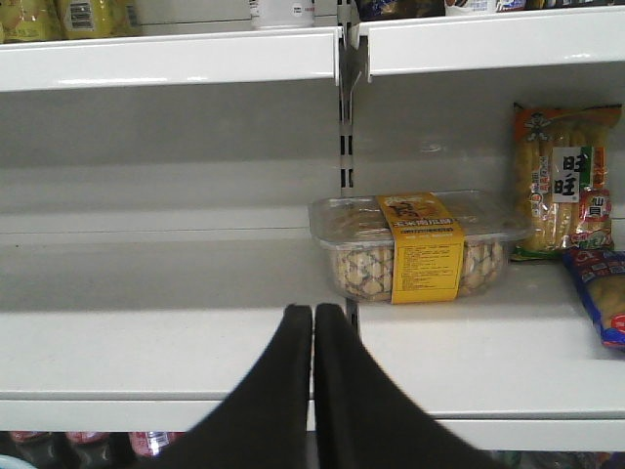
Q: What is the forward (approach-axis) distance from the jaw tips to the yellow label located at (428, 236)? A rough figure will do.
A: Approximately 364 millimetres.
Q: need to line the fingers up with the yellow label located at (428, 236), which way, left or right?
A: Right.
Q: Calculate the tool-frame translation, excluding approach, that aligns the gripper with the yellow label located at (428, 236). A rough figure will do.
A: Right by 124 millimetres, then down by 129 millimetres.
